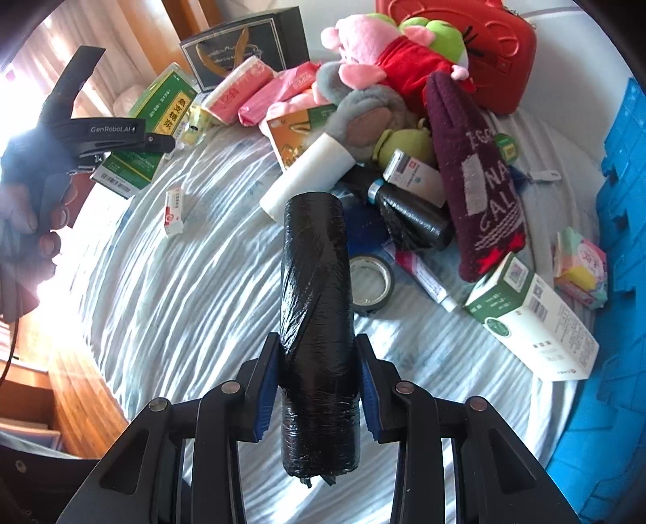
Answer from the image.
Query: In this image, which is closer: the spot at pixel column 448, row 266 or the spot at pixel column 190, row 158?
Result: the spot at pixel column 448, row 266
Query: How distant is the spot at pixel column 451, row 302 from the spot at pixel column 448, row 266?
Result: approx. 1.6 inches
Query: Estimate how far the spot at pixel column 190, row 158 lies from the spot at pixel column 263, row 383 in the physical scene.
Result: approx. 15.5 inches
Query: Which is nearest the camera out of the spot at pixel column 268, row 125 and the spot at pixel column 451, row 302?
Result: the spot at pixel column 451, row 302
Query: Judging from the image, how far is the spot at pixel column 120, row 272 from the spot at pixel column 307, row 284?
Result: approx. 12.4 inches
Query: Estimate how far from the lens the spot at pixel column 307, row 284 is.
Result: approx. 4.5 inches
